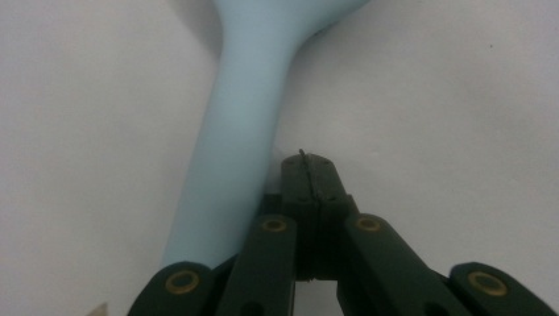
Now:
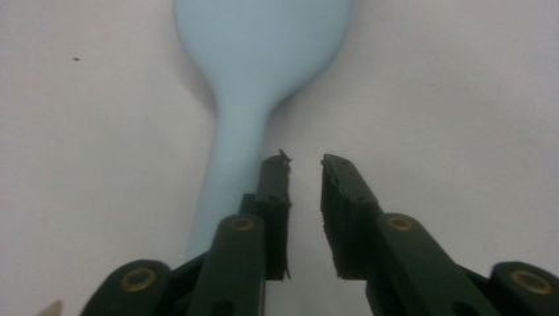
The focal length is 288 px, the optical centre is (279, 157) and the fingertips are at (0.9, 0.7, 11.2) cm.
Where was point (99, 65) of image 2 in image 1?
out of view
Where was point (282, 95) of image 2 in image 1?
[310, 31]
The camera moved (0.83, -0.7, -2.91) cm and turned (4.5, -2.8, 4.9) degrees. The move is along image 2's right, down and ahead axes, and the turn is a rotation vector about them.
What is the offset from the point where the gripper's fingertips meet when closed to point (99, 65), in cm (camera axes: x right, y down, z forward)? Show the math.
Match in image 1: out of view, so can't triangulate
Depth by eye ≈ 14.7 cm
Right of the camera ≈ -9.3 cm
Down from the camera ≈ -4.8 cm
From the fingertips = (right, down, depth) - fingertips = (-9.3, -4.8, 14.7) - (0.9, 0.7, 11.2) = (-10.2, -5.5, 3.5) cm
Between the fingers? no
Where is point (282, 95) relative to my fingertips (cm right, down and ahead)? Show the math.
Match in image 1: (310, 31)
Lens distortion: small
Without the rotation = (310, 31) rotated by (-4.5, 2.8, -4.9) degrees = (313, 54)
Disparity in y = 54 - 95 = -41 px
Pixels from centre = 54 - 157 = -103 px
Depth = (focal length * move down - pixels from centre * move ahead) / disparity = (288 * (-0.7) - (-103) * (-2.91)) / (-41) = (-201.6 - 299.73) / (-41) = -501.33 / (-41) = 12.2 cm
Right of the camera = (x - centre x) * depth / focal length = (282 - 279) * 12.2 / 288 = 0.1 cm
Down from the camera = (y - centre y) * depth / focal length = (95 - 157) * 12.2 / 288 = -2.6 cm
From the fingertips = (right, down, depth) - fingertips = (0.1, -2.6, 12.2) - (0.9, 0.7, 11.2) = (-0.8, -3.3, 1.0) cm
Between the fingers? no
